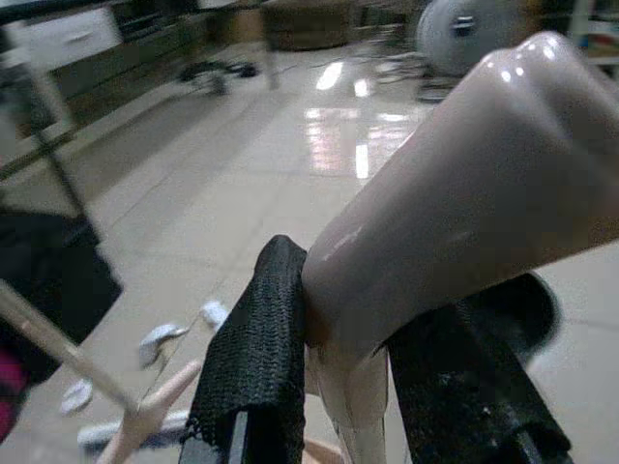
Tell me the distance from the viewpoint to the spot at pixel column 399, row 246. In inches, please. Leave out the unit.
Answer:
2.4
does the spot at pixel column 407, row 164 sit further than 2 inches away from the lens
(yes/no)
Answer:
Yes
Say whether the spot at pixel column 449, row 308 is located less than 5 inches from the camera that shot this. (yes/no)
Answer:
Yes
Does the camera see the spot at pixel column 359, row 403 at a greater distance than the spot at pixel column 67, row 246? (yes/no)
Answer:
No
Measure the spot at pixel column 555, row 123 to the spot at pixel column 407, row 164, straight line. In inches, please. Leave out the unit.
Answer:
1.1
Tell me the distance from the camera to the spot at pixel column 375, row 388. In inches, please. Leave out the unit.
Answer:
3.8
Looking at this photo, what's the depth of the spot at pixel column 555, row 123 in inches? Leave out the unit.
Answer:
2.6
